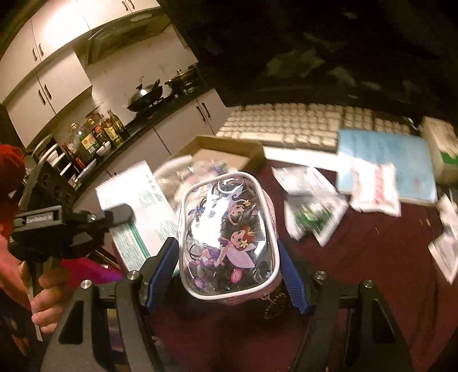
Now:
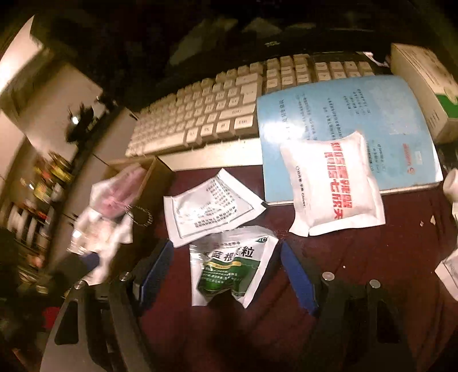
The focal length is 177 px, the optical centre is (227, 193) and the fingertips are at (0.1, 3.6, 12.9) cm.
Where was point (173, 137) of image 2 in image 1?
[272, 135]
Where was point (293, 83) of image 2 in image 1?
[361, 127]
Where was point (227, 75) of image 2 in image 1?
[318, 107]
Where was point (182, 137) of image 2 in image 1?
[281, 137]
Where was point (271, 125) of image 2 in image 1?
[346, 148]
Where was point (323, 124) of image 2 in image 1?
[375, 155]
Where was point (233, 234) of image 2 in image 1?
[318, 199]
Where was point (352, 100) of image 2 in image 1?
[394, 147]
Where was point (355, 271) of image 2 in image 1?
[381, 235]
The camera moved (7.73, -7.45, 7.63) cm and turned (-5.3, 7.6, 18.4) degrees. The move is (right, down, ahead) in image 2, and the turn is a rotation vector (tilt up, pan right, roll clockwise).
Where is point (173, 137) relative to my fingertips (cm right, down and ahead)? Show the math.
Same point in image 1: (272, 135)
Lens distortion: too large to triangulate
Estimated depth ~ 23.3 cm
Right of the camera ~ -7.6 cm
Down from the camera ~ -7.9 cm
From the fingertips = (right, down, depth) - fingertips = (-7.6, -7.9, 23.3) - (0.1, 3.6, 12.9) = (-7.7, -11.5, 10.4) cm
Between the fingers? no
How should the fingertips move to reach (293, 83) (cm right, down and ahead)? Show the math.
Same point in image 1: (361, 127)
Lens distortion: too large to triangulate
Estimated depth ~ 15.6 cm
Right of the camera ~ 7.3 cm
Down from the camera ~ -12.1 cm
From the fingertips = (right, down, depth) - fingertips = (7.3, -12.1, 15.6) - (0.1, 3.6, 12.9) = (7.2, -15.7, 2.7) cm
Between the fingers? no
